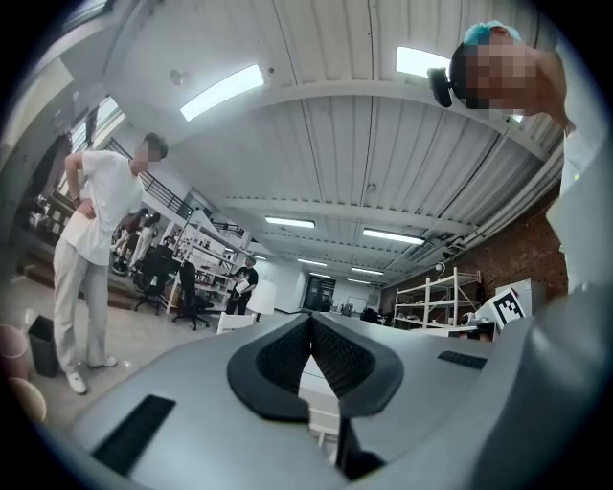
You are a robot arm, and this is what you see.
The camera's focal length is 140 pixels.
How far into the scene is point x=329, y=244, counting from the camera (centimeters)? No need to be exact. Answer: 451 cm
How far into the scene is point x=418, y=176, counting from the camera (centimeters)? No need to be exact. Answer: 161 cm
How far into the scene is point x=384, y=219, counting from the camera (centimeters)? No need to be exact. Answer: 241 cm
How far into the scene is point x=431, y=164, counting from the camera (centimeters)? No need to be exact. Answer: 137 cm
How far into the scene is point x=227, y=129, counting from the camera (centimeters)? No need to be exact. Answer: 160 cm
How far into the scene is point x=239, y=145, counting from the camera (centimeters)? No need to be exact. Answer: 185 cm
